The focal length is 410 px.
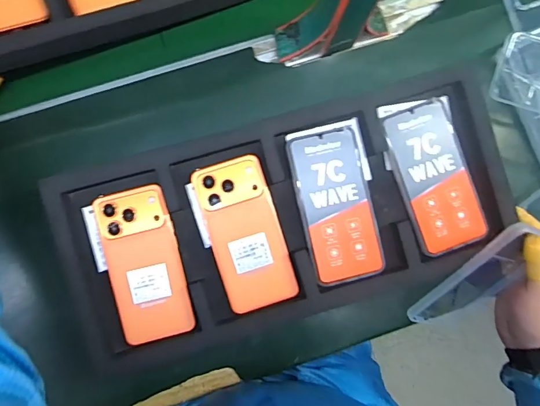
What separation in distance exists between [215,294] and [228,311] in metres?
0.023

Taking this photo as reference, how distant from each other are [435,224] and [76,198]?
0.399m

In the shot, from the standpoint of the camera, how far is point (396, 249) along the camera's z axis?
45.4 centimetres

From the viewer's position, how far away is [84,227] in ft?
1.478

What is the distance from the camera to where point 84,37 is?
45.4 cm

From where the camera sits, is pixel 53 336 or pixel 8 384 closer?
pixel 8 384

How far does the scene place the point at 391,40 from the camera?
20.63 inches

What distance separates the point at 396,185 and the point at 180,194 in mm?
243

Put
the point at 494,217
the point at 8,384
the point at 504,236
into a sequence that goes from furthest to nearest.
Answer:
the point at 494,217
the point at 504,236
the point at 8,384

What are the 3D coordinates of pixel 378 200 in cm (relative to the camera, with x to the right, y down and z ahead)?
(12.4, -0.3, 46.7)

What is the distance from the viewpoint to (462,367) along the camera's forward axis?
1.256 meters

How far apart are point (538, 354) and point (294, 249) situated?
27.3 cm

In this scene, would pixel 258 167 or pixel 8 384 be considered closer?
pixel 8 384

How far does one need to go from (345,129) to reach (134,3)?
278 millimetres

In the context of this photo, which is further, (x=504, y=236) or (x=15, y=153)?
(x=15, y=153)

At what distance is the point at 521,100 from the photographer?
525 millimetres

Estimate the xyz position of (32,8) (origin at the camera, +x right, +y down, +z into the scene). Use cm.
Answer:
(-25.9, -21.2, 44.4)

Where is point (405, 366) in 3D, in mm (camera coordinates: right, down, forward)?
(458, 550, 1374)

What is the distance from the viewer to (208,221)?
1.469 ft

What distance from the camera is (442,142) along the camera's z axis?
1.509 ft

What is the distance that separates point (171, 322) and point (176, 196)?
136mm

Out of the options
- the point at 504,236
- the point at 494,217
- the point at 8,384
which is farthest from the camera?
the point at 494,217

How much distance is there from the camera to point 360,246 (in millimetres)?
449
